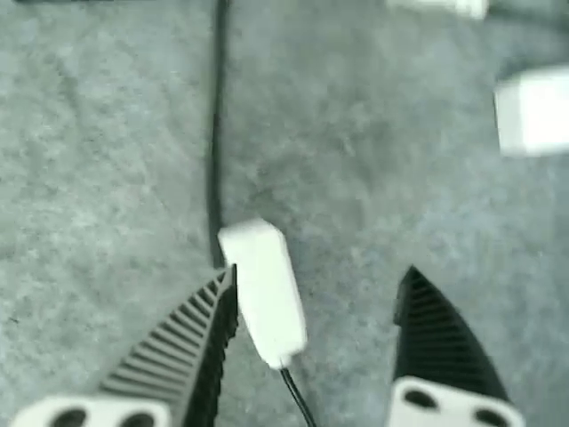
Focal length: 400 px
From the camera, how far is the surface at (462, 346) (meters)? Looks like 0.087 meters.
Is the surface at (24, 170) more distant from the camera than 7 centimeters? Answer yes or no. yes
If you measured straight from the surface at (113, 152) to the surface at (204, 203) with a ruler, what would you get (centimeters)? About 4.1 centimeters apart.
